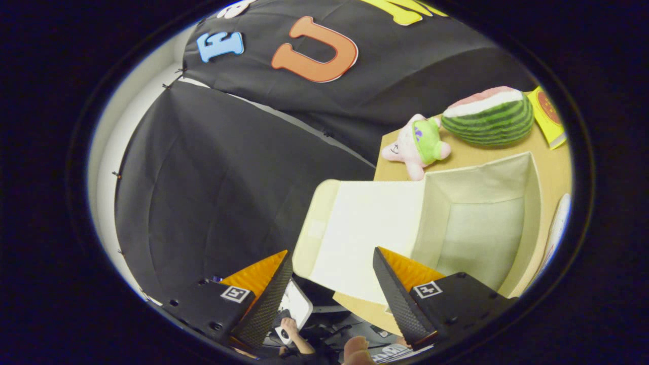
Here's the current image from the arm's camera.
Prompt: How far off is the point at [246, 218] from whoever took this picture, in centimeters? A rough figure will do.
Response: 67

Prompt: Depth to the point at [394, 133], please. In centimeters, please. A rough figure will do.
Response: 68

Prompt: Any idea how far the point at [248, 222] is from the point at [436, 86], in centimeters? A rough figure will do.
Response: 101

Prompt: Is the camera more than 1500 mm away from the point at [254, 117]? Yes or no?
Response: No

